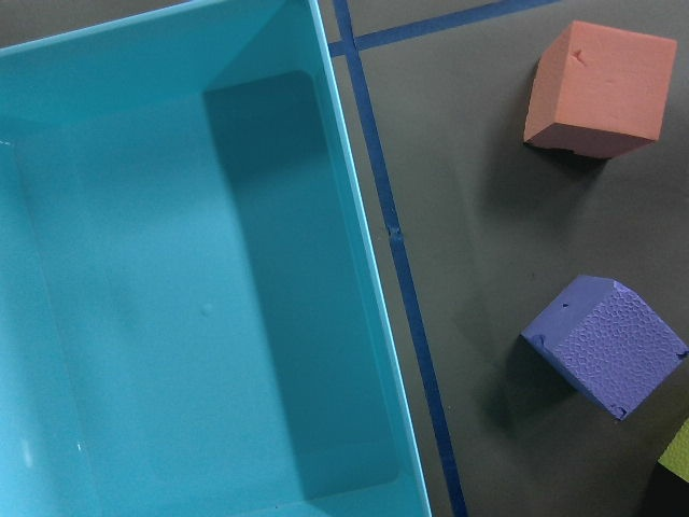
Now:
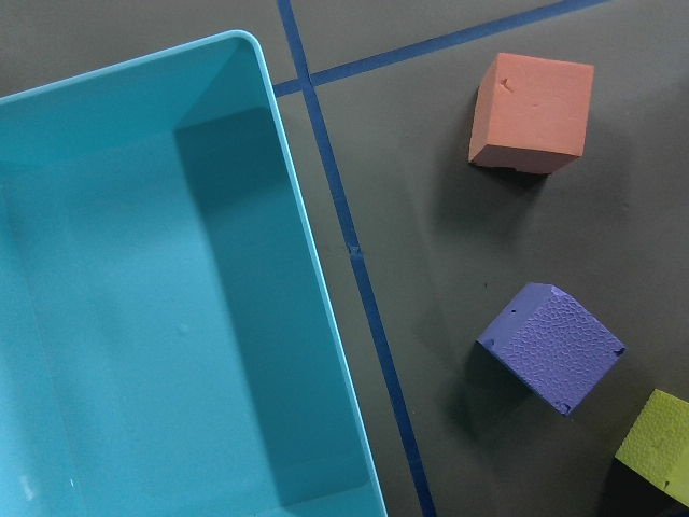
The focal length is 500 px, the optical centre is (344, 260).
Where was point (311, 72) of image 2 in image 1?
[356, 35]
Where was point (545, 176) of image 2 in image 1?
[604, 161]
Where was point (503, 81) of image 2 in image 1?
[576, 53]
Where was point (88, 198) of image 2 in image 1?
[107, 163]
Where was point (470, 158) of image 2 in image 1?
[527, 138]
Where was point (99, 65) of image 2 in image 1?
[122, 15]
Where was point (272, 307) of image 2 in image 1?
[303, 290]
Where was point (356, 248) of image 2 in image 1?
[396, 230]
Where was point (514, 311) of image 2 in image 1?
[565, 306]
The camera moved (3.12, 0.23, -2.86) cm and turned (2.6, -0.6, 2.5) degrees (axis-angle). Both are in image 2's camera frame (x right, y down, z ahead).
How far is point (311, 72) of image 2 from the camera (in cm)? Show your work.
In image 1: (356, 35)
Lens distortion: small
Corrected for the turn = (356, 35) rotated by (-2.6, 0.6, -2.5) degrees = (352, 61)
Shift in x = 352 − 311 = 41 px
Pixels from centre = 352 − 344 = 8 px
Depth = (focal length × move right − pixels from centre × move ahead) ÷ shift = (500 × 3.12 − 8 × (-2.86)) ÷ 41 = (1560 − (-22.88)) ÷ 41 = 1582.88 ÷ 41 = 38.6 cm
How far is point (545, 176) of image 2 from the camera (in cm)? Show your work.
In image 1: (604, 161)
Lens distortion: small
Corrected for the turn = (604, 161) rotated by (-2.6, 0.6, -2.5) degrees = (604, 173)
Shift in x = 604 − 545 = 59 px
Pixels from centre = 604 − 344 = 260 px
Depth = (focal length × move right − pixels from centre × move ahead) ÷ shift = (500 × 3.12 − 260 × (-2.86)) ÷ 59 = (1560 − (-743.6)) ÷ 59 = 2303.6 ÷ 59 = 39.0 cm
